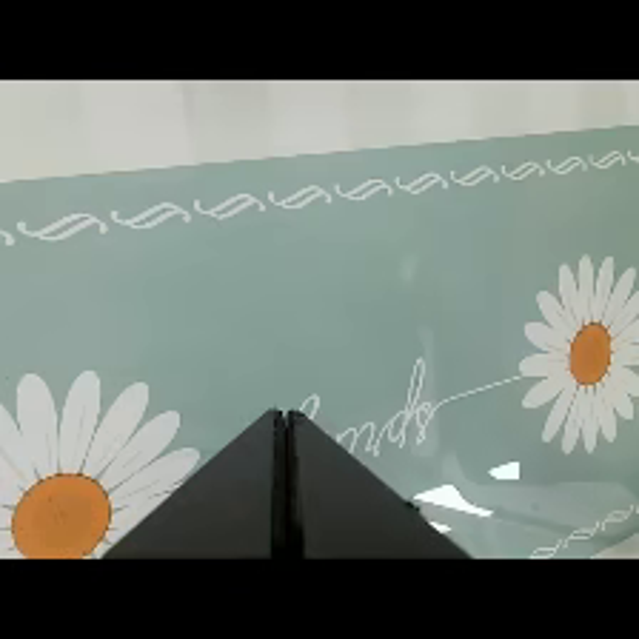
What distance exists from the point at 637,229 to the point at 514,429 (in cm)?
15.0

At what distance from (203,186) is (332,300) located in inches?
3.15

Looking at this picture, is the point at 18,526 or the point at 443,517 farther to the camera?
the point at 443,517

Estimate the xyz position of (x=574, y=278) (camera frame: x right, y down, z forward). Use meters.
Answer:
(0.161, -0.031, 0.398)

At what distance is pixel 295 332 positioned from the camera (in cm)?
31.2

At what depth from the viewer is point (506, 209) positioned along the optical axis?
36.7 cm

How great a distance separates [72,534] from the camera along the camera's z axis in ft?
0.896

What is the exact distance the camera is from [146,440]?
284mm

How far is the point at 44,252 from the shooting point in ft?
0.843

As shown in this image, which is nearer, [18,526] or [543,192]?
[18,526]

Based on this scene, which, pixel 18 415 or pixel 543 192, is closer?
pixel 18 415

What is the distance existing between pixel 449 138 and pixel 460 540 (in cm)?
21.4

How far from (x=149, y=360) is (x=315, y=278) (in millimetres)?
84

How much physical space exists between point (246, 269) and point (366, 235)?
0.211 ft

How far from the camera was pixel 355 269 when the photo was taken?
324 millimetres

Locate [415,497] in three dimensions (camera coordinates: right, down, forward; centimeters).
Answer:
(6.1, 8.7, 35.6)

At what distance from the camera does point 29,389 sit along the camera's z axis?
0.852 feet

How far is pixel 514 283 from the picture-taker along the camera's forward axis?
37.5 centimetres

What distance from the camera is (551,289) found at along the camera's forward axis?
1.280 feet

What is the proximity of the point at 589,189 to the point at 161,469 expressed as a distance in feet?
0.942

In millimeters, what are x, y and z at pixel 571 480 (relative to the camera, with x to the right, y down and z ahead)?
(165, 91, 414)
